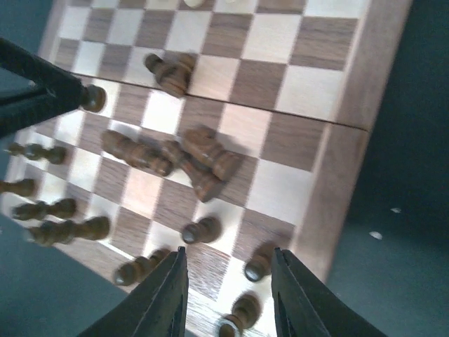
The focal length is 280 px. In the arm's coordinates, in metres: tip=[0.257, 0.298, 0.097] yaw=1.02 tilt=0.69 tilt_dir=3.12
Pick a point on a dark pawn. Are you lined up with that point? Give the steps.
Dark pawn: at (206, 231)
Where the gripper would land if lowered straight down: (273, 242)
Gap right in the picture ≈ -0.034 m
Gap up in the picture ≈ 0.006 m
Picture right, in the arm's axes = (cos(yaw), sin(yaw)) = (cos(1.02), sin(1.02)) = (0.523, 0.852)
Picture up, in the arm's axes = (-sin(yaw), cos(yaw)) = (-0.852, 0.523)
Move = gap right × picture right + gap up × picture up = -0.034 × (0.523, 0.852) + 0.006 × (-0.852, 0.523) = (-0.023, -0.026) m
New position = tip + move = (0.257, 0.298) + (-0.023, -0.026) = (0.234, 0.272) m
Length of the move = √((-0.023)² + (-0.026)²) = 0.035 m
Lined up (within 0.02 m)? 0.035 ≥ 0.02, so no
